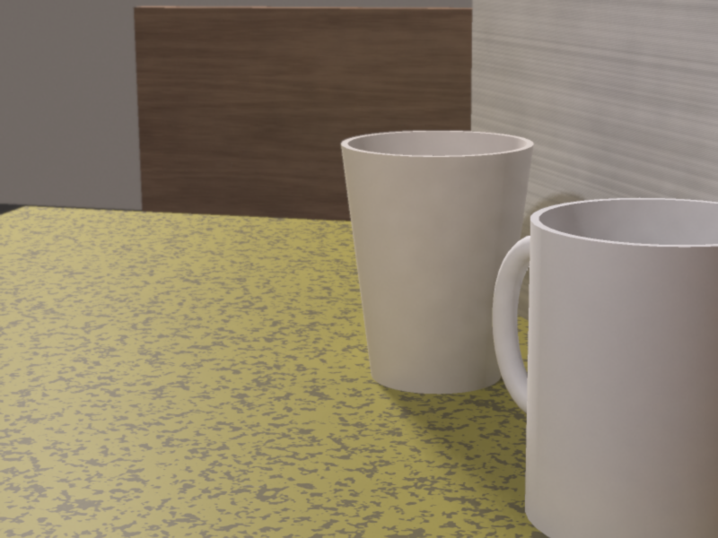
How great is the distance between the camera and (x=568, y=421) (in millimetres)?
490

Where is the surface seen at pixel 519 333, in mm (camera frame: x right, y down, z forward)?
(86, 34, 771)

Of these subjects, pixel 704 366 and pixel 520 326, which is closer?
pixel 704 366

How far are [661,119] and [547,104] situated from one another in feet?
0.377

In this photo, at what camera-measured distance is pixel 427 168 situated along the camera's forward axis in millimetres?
633

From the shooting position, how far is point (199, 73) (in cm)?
135.5

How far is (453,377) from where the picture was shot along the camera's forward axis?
2.186 feet

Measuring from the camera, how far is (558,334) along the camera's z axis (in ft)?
1.603

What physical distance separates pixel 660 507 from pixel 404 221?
0.208m

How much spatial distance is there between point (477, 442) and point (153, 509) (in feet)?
0.474

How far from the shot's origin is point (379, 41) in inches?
51.22

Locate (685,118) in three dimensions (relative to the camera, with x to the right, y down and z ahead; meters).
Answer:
(0.142, -0.065, 0.627)

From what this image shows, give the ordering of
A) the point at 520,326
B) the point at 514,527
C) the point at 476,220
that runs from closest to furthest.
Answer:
1. the point at 514,527
2. the point at 476,220
3. the point at 520,326

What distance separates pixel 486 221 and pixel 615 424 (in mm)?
184

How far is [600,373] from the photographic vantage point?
0.478 meters

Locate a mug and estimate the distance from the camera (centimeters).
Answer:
[617,367], 47.5 centimeters

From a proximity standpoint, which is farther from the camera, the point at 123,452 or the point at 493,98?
the point at 493,98

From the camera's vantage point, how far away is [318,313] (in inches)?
32.11
